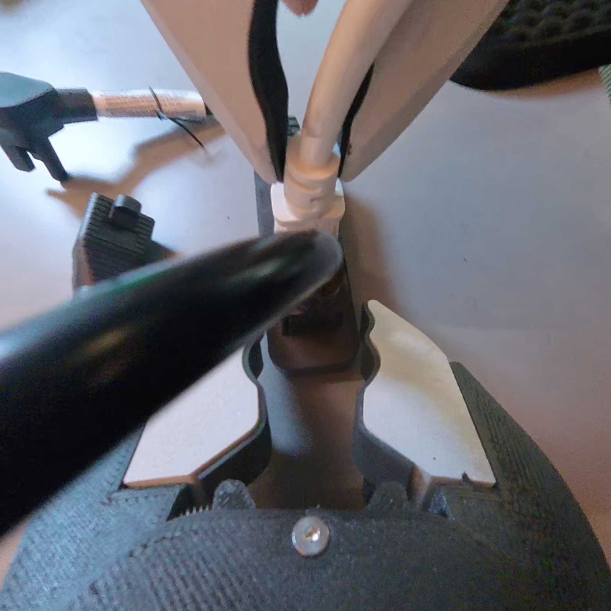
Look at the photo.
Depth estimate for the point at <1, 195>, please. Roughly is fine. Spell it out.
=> Eighteen centimetres
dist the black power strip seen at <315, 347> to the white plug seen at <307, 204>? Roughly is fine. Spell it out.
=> Six centimetres
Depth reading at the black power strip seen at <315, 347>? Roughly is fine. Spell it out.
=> Thirteen centimetres
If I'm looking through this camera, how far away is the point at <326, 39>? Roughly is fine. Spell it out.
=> Twenty-two centimetres
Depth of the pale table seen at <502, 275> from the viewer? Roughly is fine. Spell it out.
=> Sixteen centimetres
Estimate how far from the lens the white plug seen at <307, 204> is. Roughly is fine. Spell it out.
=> Nine centimetres
